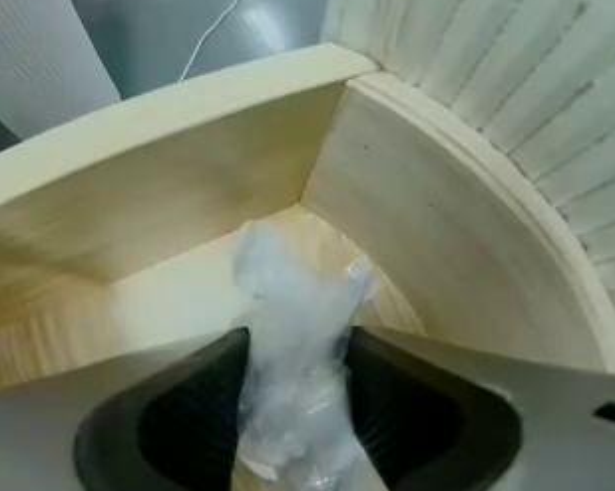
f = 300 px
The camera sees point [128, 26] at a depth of 0.76 m.
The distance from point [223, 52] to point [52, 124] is 0.55 m.
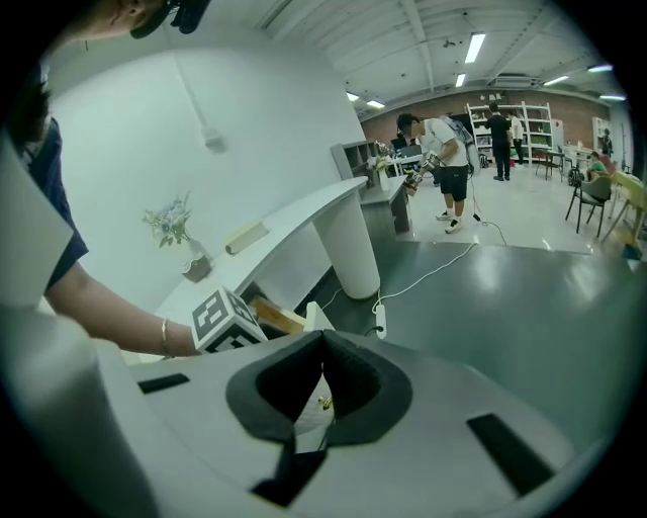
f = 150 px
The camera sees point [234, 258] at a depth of 0.44 m.
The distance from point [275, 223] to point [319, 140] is 1.09 m.
